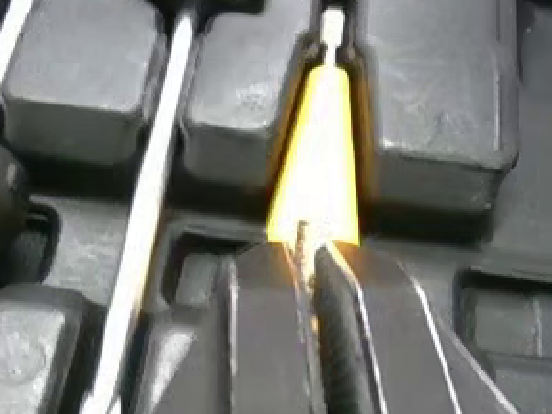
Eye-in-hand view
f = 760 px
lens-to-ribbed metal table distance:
Not found.
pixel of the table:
Not in view.
